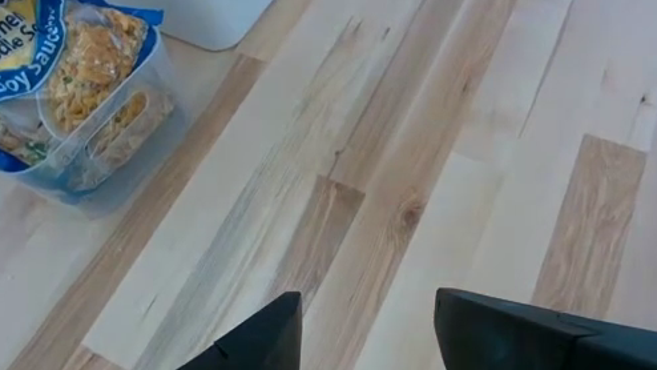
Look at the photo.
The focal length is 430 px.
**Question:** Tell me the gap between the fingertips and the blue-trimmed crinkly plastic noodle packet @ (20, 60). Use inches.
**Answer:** 9.8 in

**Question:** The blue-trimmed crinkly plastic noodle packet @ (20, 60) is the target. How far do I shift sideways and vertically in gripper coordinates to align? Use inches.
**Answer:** left by 7.1 in, then up by 2.6 in

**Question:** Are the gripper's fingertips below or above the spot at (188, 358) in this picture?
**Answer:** above

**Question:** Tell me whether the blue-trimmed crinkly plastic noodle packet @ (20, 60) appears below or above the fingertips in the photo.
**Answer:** above

